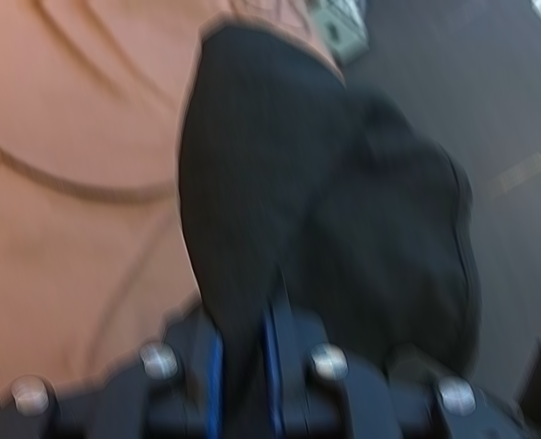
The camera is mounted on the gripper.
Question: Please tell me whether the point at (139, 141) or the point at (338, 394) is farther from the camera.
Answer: the point at (139, 141)

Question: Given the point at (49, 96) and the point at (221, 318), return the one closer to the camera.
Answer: the point at (221, 318)

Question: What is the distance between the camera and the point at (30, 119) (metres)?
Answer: 0.278 m

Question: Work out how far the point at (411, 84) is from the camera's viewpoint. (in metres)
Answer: 1.649 m

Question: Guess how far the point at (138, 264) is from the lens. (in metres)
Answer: 0.299 m

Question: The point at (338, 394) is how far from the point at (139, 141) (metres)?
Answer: 0.338 m

